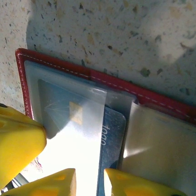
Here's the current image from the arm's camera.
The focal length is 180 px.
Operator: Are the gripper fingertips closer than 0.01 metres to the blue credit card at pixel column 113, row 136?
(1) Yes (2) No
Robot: 2
